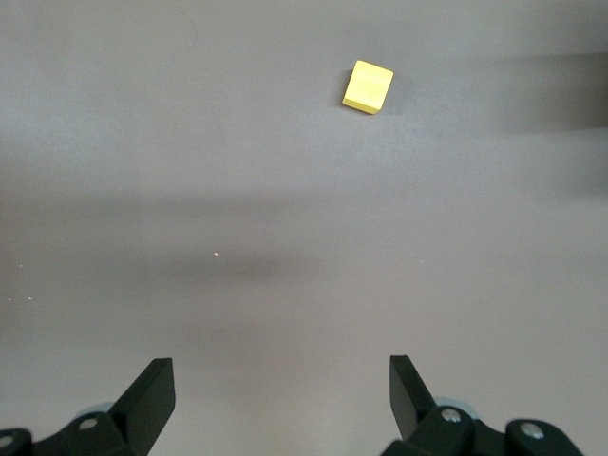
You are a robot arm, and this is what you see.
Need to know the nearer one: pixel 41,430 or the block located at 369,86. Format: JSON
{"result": "block located at 369,86"}
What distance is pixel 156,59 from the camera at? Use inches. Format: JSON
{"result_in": 20}
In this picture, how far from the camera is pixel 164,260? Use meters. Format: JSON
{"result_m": 0.56}
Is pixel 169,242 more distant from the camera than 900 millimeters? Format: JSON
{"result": false}
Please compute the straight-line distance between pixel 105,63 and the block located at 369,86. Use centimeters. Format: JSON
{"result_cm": 37}
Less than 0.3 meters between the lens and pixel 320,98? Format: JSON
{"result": false}
